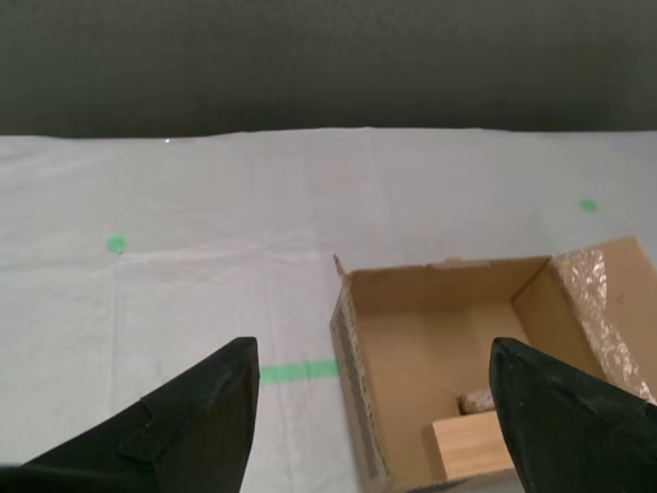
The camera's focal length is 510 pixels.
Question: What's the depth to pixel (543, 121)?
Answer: 116.6 centimetres.

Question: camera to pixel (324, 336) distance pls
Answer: 58.1 centimetres.

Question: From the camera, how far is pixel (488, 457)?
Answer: 48.4 centimetres.

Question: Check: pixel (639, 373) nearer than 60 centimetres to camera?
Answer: Yes.

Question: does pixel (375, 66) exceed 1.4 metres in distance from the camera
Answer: No.

